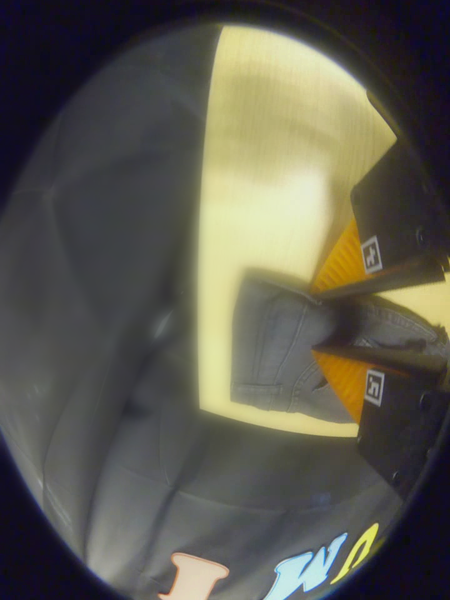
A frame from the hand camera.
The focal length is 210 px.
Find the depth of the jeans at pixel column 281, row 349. 5.8 in
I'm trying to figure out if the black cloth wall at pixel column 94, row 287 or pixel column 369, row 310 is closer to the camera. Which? pixel column 369, row 310
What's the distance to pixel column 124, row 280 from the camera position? 13.3 in
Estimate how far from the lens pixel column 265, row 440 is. 17.6 in
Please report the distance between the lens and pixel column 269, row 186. 4.0 in
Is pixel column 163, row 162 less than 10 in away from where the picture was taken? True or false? false
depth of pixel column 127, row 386 16.0 in
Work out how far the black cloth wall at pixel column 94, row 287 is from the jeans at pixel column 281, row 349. 13.1 in
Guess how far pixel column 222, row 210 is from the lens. 4.6 in
